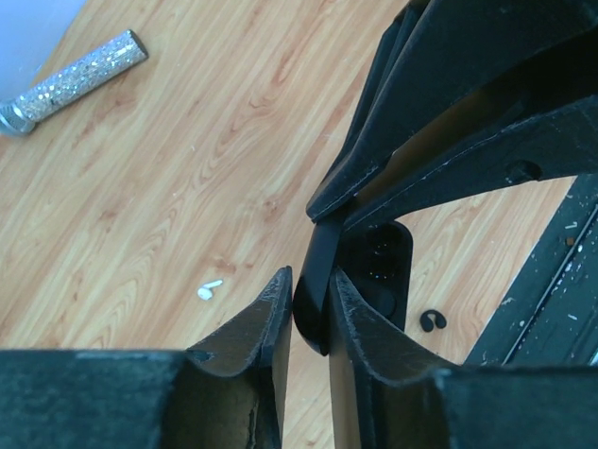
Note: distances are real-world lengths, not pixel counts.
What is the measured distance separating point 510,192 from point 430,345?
0.19 meters

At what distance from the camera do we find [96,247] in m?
0.54

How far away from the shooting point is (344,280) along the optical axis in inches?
4.90

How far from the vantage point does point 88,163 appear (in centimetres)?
57.0

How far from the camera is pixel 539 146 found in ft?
0.29

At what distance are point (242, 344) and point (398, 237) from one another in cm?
9.8

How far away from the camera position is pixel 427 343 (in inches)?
16.86

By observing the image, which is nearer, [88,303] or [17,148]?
[88,303]

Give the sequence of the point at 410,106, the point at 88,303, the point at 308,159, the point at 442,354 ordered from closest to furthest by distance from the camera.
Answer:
the point at 410,106 → the point at 442,354 → the point at 308,159 → the point at 88,303

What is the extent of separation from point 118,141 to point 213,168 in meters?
0.15

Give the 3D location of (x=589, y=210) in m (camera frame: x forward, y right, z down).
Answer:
(0.417, 0.306, -0.015)

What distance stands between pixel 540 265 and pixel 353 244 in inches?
14.06

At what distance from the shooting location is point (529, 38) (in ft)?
0.23

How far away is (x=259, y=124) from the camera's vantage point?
1.703 ft

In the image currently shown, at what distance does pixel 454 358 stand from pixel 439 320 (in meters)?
0.04

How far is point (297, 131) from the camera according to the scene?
1.659ft

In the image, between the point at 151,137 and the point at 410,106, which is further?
the point at 151,137

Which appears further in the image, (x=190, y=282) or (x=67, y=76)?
(x=67, y=76)

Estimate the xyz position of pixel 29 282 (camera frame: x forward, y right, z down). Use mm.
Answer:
(559, -363, 78)

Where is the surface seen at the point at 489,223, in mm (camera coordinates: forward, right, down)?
(434, 207, -1)

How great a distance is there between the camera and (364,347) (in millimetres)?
78

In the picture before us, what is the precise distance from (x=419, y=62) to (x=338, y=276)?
67 mm

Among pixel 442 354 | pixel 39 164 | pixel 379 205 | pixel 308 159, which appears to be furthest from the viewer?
pixel 39 164
